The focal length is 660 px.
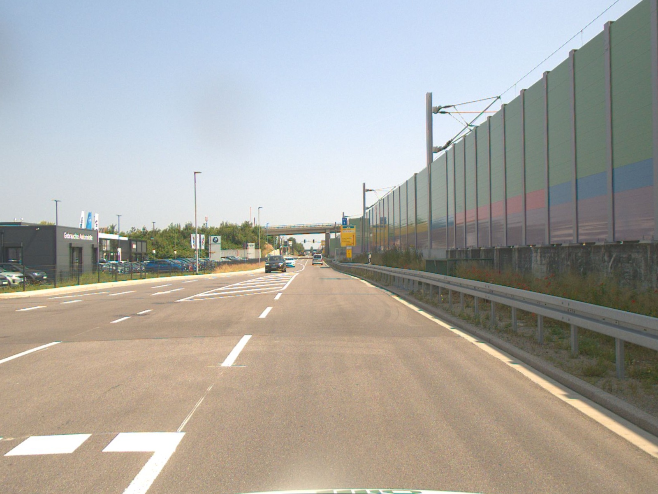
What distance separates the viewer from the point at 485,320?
1344 cm

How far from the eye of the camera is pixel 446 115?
126 feet

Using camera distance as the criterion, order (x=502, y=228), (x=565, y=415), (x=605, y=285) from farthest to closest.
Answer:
(x=502, y=228) > (x=605, y=285) > (x=565, y=415)

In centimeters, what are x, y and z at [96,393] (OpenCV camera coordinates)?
(-246, 147, 704)

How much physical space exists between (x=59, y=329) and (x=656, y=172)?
39.9 feet

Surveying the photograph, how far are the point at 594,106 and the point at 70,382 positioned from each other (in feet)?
42.1

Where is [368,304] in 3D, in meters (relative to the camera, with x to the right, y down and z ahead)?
(1.12, 1.54, 18.90)

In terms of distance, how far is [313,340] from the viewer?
35.6 ft

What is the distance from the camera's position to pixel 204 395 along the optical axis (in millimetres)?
6779

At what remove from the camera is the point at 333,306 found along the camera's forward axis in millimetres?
18209

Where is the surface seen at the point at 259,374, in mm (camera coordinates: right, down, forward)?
(-836, 1463, 7994)

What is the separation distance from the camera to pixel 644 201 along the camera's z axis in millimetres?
13189

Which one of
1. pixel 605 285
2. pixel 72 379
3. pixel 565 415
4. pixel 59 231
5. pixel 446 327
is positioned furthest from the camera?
pixel 59 231

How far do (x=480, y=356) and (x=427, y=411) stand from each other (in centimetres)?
334

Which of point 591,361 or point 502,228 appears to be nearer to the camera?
point 591,361

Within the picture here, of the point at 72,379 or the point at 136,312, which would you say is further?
the point at 136,312

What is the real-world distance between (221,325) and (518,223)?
11.7 m

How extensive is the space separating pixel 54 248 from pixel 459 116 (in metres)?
30.7

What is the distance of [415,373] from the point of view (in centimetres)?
809

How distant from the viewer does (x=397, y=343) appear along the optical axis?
34.5ft

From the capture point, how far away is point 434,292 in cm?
2153

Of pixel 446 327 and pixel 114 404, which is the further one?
pixel 446 327

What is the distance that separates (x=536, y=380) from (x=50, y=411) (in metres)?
5.20
